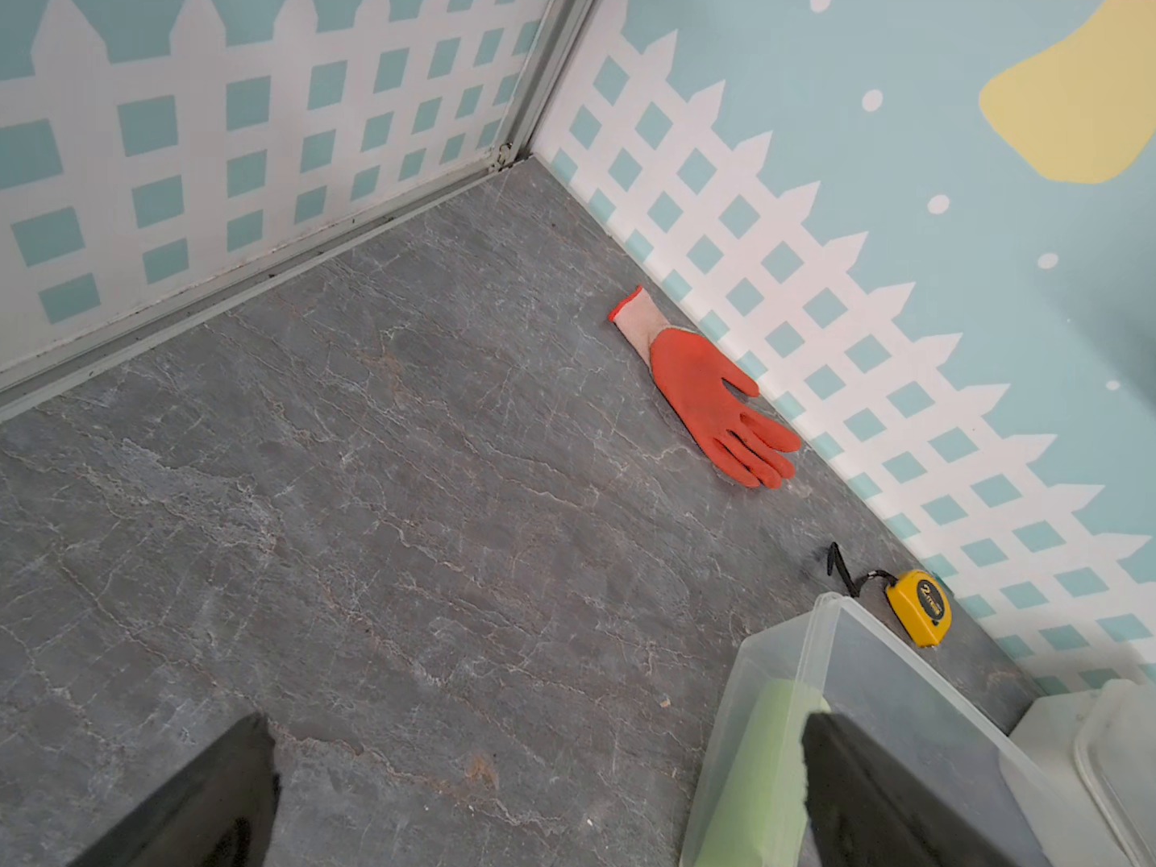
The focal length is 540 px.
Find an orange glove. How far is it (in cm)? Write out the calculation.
Location: (743, 441)
Opposite edges: (632, 295), (781, 483)
Size in the image = √((781 − 632)² + (483 − 295)²) = 240 px
True size ≈ 22.0 cm
Depth = focal length × true size / size in the image = 540 × 22.0 / 240 = 49.5 cm
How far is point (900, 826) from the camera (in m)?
0.070
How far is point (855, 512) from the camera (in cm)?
57.1
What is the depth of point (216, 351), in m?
0.342
